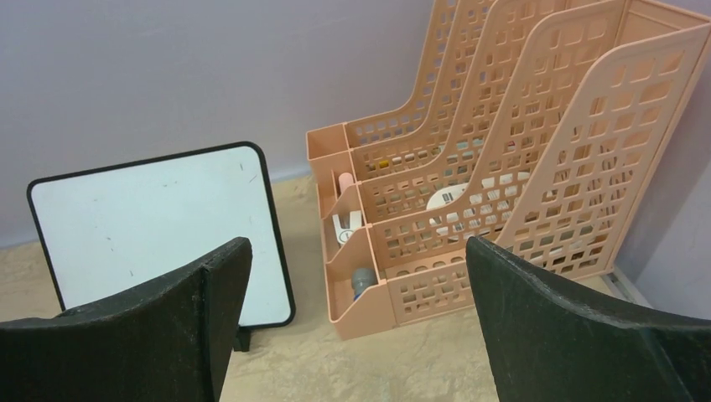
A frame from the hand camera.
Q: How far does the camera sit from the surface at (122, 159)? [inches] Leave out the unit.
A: 24.3
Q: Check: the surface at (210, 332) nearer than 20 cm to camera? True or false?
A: true
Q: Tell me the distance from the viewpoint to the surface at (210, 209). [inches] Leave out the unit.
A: 15.6
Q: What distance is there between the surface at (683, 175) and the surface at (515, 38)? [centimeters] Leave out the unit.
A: 21.0
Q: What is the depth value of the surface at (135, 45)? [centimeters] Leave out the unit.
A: 50.4
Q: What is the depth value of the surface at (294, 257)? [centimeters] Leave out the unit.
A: 52.0
